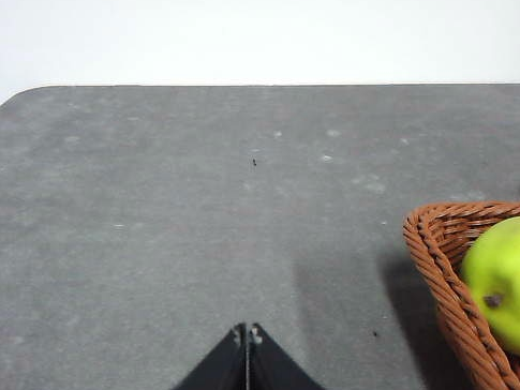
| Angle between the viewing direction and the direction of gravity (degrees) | 62° |
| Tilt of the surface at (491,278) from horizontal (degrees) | 67° |
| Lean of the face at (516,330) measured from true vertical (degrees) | 4° |
